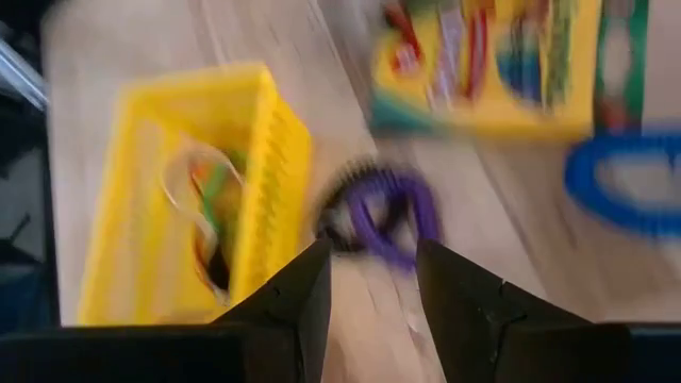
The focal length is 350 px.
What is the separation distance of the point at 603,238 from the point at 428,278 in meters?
0.095

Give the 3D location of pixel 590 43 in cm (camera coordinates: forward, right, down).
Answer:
(14.4, 10.2, -6.3)

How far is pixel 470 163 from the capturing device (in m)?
0.169

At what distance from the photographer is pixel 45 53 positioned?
1.288ft

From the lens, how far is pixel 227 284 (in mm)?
207

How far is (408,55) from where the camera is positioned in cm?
18.3

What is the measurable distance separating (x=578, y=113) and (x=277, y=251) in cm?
14.9

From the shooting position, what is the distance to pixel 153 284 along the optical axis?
8.55 inches

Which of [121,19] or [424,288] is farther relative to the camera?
[121,19]

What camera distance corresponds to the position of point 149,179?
0.213m

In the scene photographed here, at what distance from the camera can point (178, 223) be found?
0.229 m

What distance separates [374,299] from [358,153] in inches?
3.16

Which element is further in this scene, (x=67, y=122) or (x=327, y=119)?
(x=67, y=122)

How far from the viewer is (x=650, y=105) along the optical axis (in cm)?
14.0

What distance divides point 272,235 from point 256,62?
140 millimetres

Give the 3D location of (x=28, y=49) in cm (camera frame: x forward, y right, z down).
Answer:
(39.1, -36.5, -16.3)

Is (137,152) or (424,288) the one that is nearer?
(424,288)

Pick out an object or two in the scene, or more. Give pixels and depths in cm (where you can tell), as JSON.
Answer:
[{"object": "yellow basket", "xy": [182, 213], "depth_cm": 22.8}, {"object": "purple coil ring", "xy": [388, 213]}, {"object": "blue ring", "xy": [616, 182]}]
